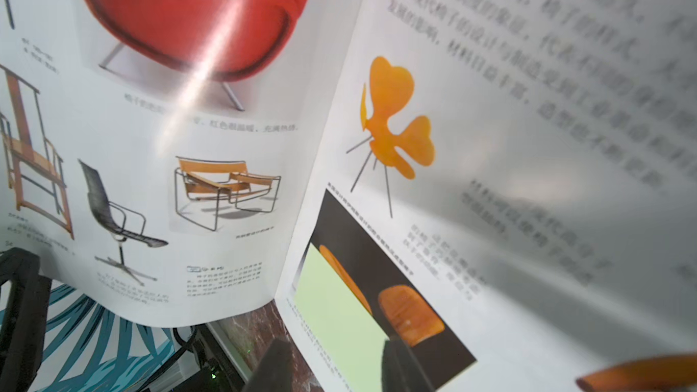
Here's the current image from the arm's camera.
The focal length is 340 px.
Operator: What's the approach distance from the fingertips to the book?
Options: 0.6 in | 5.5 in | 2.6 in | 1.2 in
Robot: 1.2 in
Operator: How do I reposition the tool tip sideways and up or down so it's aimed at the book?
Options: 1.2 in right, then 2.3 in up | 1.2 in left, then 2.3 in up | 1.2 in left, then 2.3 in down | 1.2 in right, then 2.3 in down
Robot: 1.2 in right, then 2.3 in up
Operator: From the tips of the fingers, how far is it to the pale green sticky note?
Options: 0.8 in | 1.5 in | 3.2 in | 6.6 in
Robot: 3.2 in
